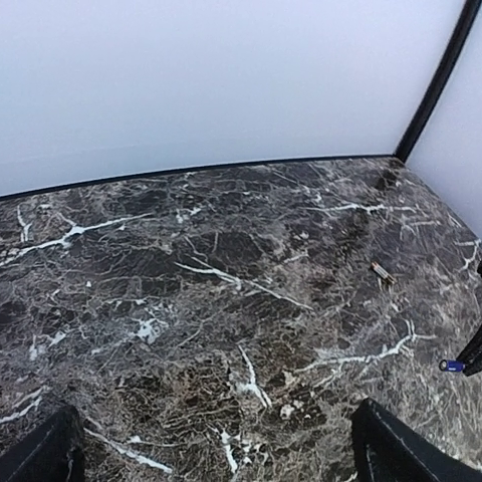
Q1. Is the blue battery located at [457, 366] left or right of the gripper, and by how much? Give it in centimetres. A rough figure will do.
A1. right by 21

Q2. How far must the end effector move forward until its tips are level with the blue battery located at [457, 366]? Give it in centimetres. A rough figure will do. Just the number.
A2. 11

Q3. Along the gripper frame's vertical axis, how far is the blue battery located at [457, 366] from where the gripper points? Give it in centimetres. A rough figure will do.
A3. down by 10

